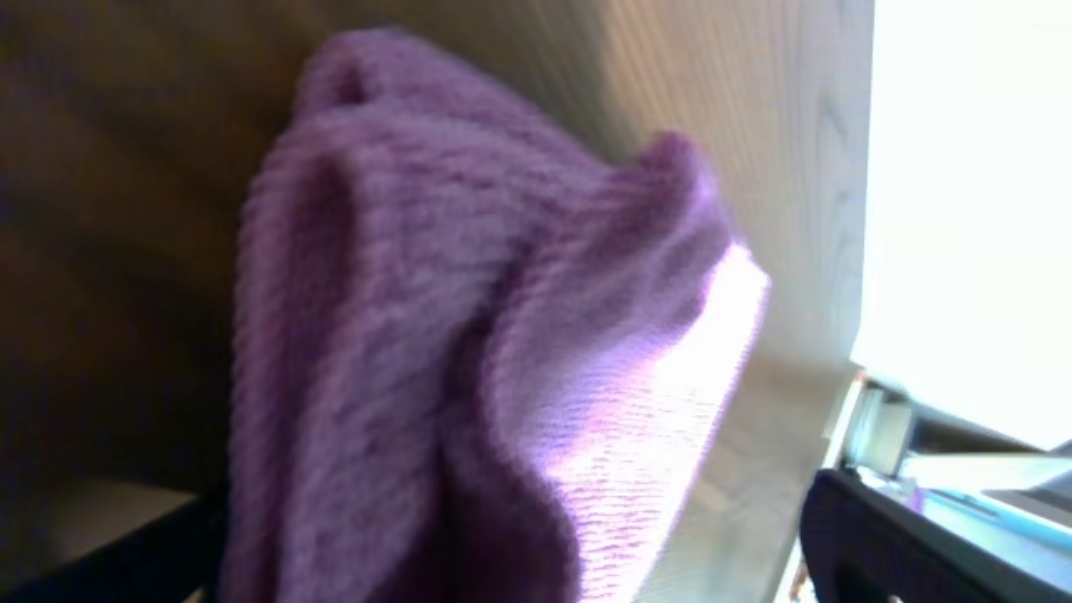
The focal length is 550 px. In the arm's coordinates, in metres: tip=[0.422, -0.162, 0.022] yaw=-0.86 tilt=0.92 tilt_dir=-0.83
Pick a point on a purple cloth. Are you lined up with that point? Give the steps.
Purple cloth: at (505, 290)
Spot straight below the gripper: (534, 495)
Gap right in the picture ≈ 0.012 m (as if seen from straight overhead; perspective puts the point's pixel left of the landing spot)
Gap up in the picture ≈ 0.031 m
Picture right, in the arm's axes = (cos(yaw), sin(yaw)) = (cos(-0.86), sin(-0.86)) = (0.652, -0.758)
Picture up, in the arm's axes = (-sin(yaw), cos(yaw)) = (0.758, 0.652)
Move = gap right * picture right + gap up * picture up = 0.012 * (0.652, -0.758) + 0.031 * (0.758, 0.652) = (0.031, 0.011) m
New position = tip + move = (0.422, -0.162) + (0.031, 0.011) = (0.453, -0.151) m
Distance to move = sqrt(0.031^2 + 0.011^2) = 0.033 m
Lined up (within 0.02 m)? 0.033 >= 0.02, so no
